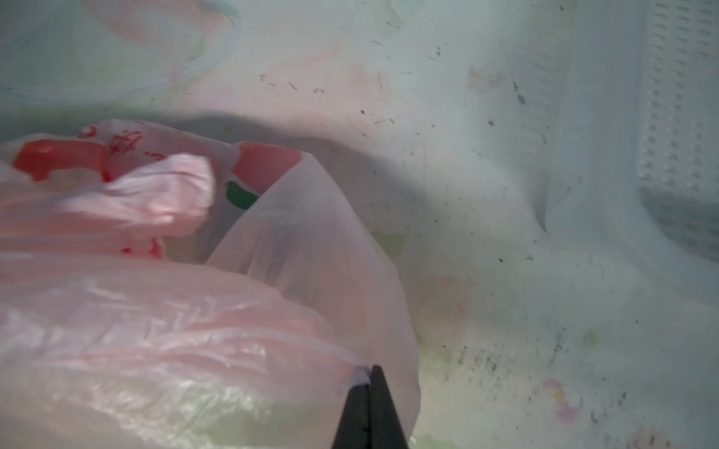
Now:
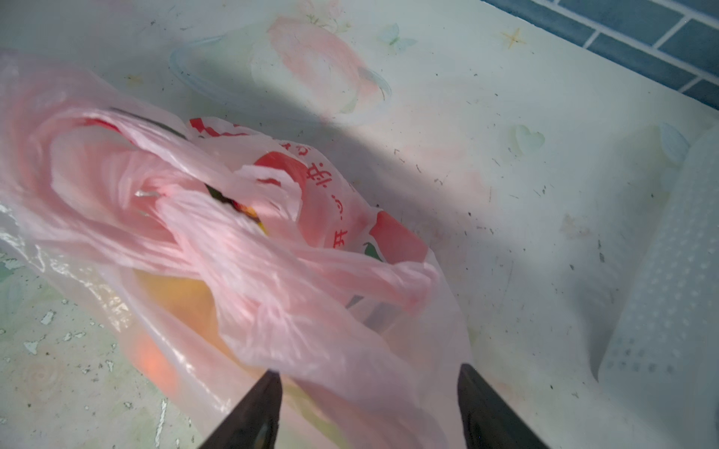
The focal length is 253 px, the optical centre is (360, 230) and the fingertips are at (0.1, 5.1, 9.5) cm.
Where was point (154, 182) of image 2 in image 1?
out of view
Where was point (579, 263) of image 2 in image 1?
[498, 115]
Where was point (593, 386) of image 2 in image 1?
[545, 240]
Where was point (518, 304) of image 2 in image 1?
[441, 186]
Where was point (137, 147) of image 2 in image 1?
out of view
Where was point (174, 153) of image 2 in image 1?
out of view
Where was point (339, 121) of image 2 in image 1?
[191, 70]
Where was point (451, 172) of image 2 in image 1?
[330, 74]
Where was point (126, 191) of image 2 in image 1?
out of view
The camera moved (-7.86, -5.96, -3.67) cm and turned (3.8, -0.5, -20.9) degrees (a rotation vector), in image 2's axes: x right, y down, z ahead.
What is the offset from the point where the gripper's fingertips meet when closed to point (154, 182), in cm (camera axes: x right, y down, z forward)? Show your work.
Same point in image 1: out of view, so can't triangulate
Depth by eye ~ 12.0 cm
Right of the camera ~ -9.8 cm
Down from the camera ~ -2.1 cm
Offset = (right, down, depth) - fingertips = (-9.8, -2.1, 12.0) - (0.1, 5.1, 9.5) = (-9.9, -7.2, 2.5) cm
If I closed now, would that point be between the fingertips? no
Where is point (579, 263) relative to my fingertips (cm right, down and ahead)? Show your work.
Same point in image 1: (498, 115)
Lens distortion: small, but non-square pixels can throw off triangulation
Depth by eye ~ 25.2 cm
Right of the camera ~ 21.9 cm
Down from the camera ~ 3.0 cm
Offset = (right, down, depth) - fingertips = (21.9, 3.0, 25.2) - (0.1, 5.1, 9.5) = (21.8, -2.1, 15.7) cm
If I closed now, would that point be between the fingertips? no
